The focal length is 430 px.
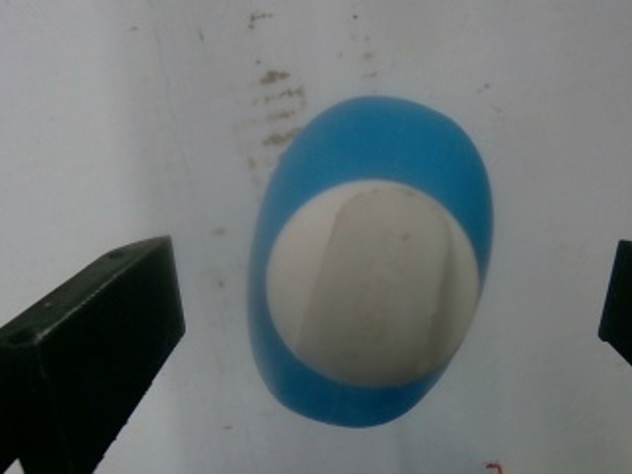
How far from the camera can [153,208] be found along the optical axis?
265mm

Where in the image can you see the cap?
[374, 283]

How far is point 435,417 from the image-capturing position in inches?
10.23

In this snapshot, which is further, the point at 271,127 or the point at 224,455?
the point at 224,455

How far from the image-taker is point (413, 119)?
0.237m

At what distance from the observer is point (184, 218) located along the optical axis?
0.863 feet

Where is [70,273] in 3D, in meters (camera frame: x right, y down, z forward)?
(-0.151, 0.023, 0.276)

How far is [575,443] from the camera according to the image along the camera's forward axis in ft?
0.827

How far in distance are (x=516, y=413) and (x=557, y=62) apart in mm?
208

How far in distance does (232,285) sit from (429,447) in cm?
15.9

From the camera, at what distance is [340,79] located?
0.243 meters

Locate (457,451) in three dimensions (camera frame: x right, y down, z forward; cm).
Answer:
(8.9, 13.4, 26.1)

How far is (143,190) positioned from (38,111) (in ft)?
0.253

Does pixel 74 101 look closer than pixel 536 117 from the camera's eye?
No

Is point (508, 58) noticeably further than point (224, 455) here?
No

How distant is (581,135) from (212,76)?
0.699 feet

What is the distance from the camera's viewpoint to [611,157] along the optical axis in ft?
0.754

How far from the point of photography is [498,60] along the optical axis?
0.231 m
